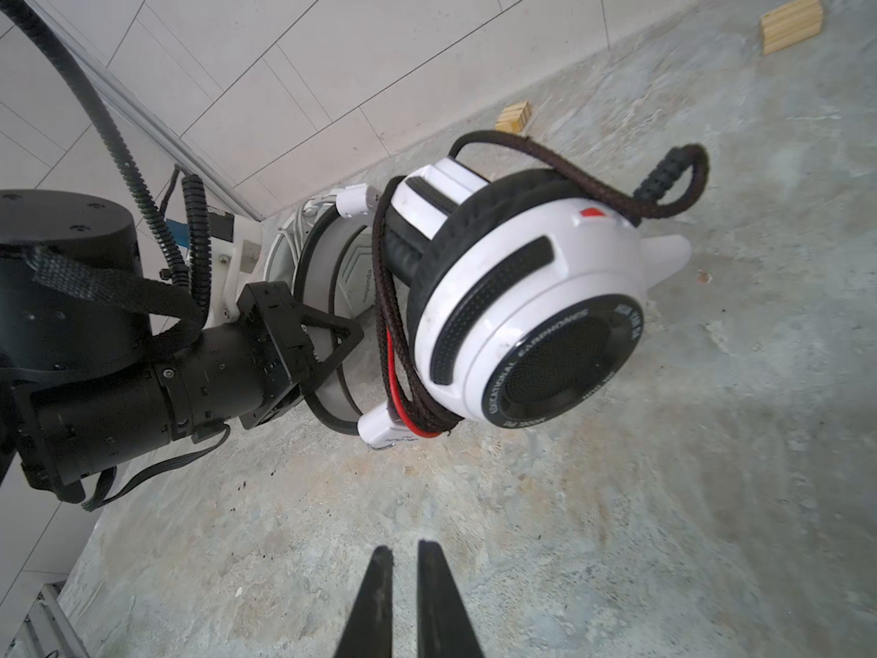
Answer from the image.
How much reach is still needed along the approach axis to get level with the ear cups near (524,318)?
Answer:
about 53 mm
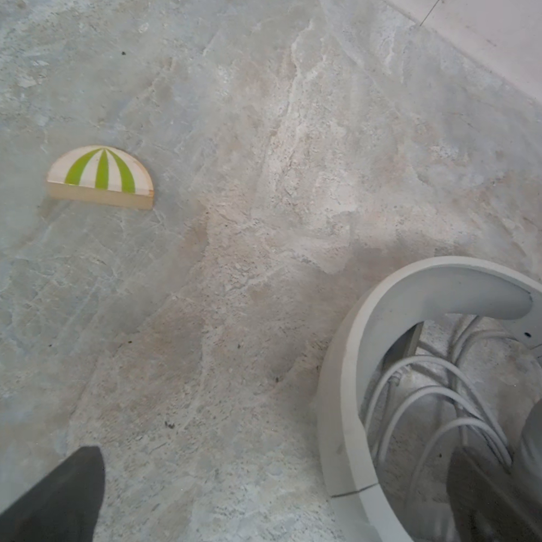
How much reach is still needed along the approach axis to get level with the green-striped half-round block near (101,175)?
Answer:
about 125 mm
